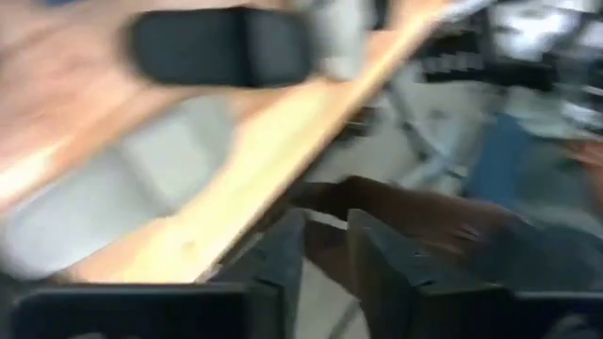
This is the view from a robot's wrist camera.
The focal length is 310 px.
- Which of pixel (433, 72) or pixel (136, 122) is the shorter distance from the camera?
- Pixel (136, 122) is nearer the lens.
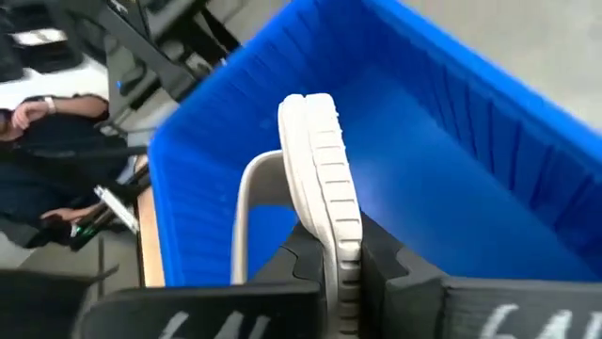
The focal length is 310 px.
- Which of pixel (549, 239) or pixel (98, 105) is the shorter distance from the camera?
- Pixel (549, 239) is nearer the lens.
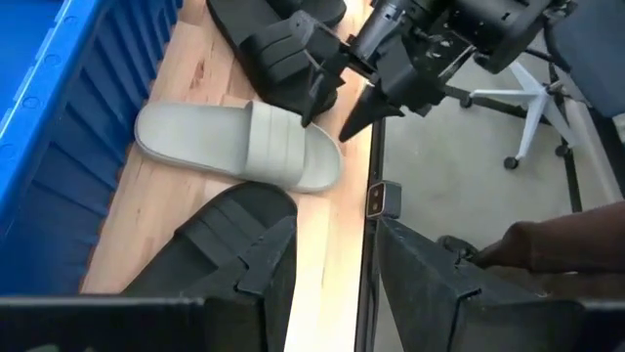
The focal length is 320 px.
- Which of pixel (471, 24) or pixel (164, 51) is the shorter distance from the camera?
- Pixel (471, 24) is nearer the lens.
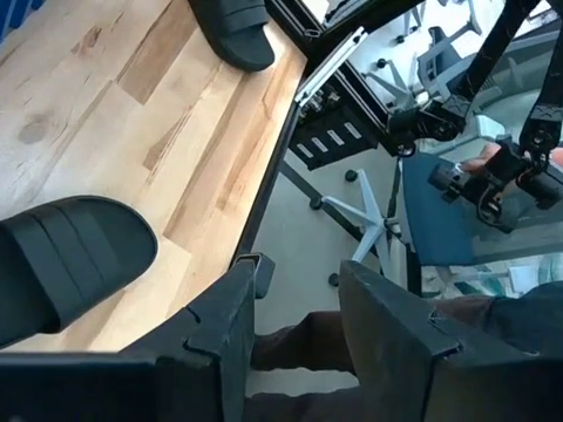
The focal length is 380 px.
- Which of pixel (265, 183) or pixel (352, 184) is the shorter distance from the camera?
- Pixel (265, 183) is nearer the lens.
